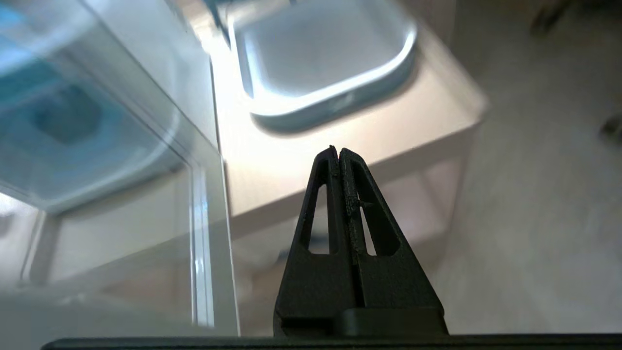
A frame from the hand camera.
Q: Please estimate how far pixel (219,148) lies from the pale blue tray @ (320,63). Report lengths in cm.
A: Roughly 27.9 centimetres
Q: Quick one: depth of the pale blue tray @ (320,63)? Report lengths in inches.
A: Roughly 26.6 inches
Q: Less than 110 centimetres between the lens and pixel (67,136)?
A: Yes
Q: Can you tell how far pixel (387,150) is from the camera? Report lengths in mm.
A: Roughly 519 millimetres
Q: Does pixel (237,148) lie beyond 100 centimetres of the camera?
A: No
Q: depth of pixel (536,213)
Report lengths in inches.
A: Roughly 49.1 inches
